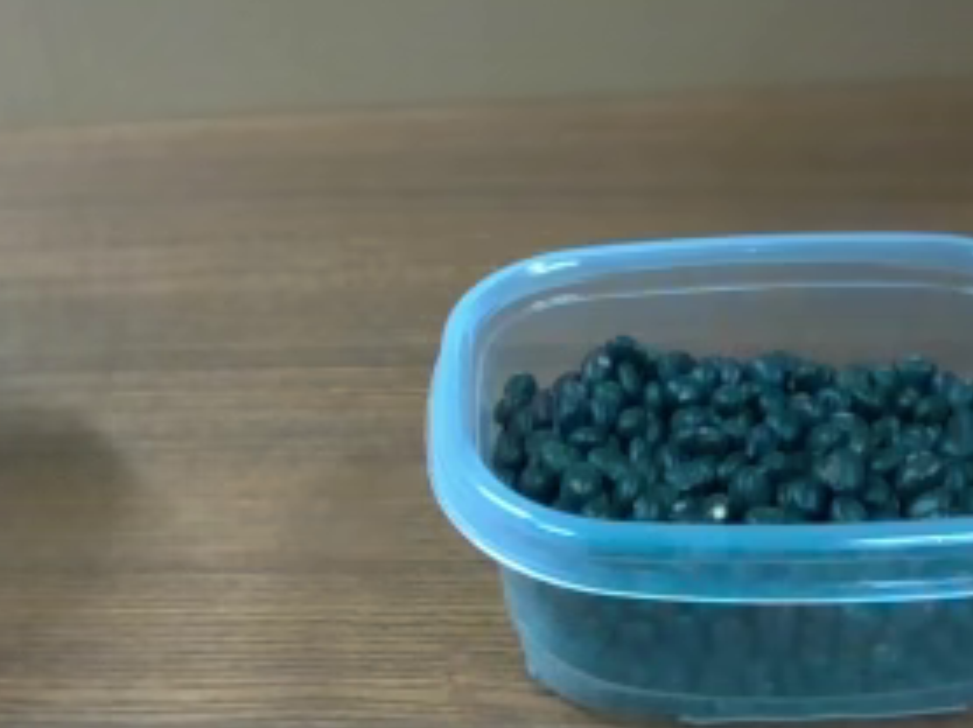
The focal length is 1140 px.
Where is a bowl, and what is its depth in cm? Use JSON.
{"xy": [824, 621], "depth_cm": 23.1}
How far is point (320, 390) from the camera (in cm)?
38.8
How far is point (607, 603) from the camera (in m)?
0.234
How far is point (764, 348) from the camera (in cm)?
30.6
